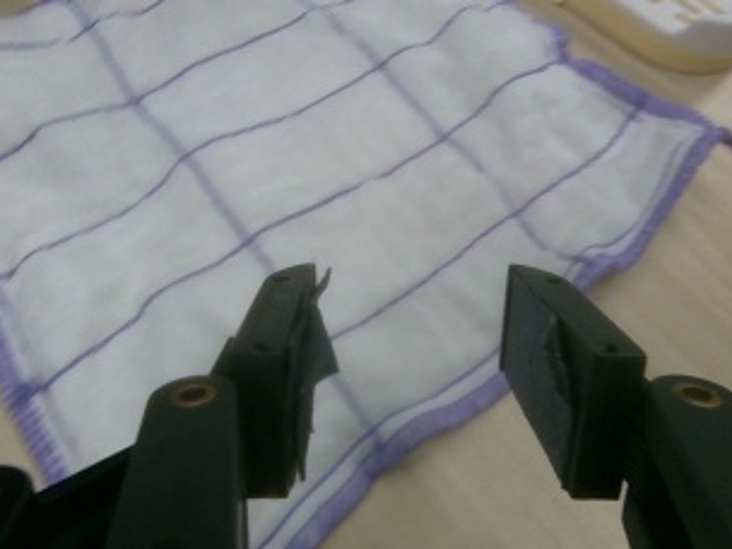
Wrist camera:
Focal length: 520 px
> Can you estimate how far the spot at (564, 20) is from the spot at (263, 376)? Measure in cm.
That's roughly 24.1 cm.
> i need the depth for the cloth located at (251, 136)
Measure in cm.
I'd say 20.5 cm.
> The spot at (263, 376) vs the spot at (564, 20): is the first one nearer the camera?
yes
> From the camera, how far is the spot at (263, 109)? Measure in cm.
The camera is 21.1 cm from the spot at (263, 109).
